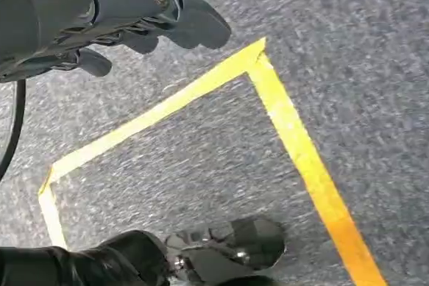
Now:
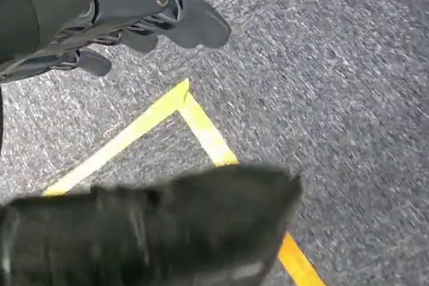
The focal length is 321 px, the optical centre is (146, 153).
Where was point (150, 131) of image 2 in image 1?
[213, 91]
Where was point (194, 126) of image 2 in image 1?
[263, 91]
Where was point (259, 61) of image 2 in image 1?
[354, 23]
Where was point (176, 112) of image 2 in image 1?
[245, 74]
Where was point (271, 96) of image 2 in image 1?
[361, 66]
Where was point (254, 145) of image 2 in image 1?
[330, 120]
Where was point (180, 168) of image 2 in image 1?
[240, 135]
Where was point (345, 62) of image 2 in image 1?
out of view
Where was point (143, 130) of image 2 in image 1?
[206, 89]
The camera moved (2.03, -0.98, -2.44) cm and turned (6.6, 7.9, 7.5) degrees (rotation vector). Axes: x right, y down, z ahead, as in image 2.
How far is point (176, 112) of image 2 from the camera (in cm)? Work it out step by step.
Same point in image 1: (245, 74)
Lens distortion: small
Without the rotation = (245, 74) rotated by (-6.6, -7.9, -7.5) degrees = (189, 105)
Disparity in x = 189 - 176 = 13 px
Pixels from centre = 189 - 146 = 43 px
Depth = (focal length × move right - pixels from centre × move ahead) / disparity = (321 × 2.03 - 43 × (-2.44)) / 13 = (651.63 - (-104.92)) / 13 = 756.55 / 13 = 58.2 cm
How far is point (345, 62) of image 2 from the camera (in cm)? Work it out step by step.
Same point in image 1: out of view, so can't triangulate
Estimated depth ≈ 47.2 cm
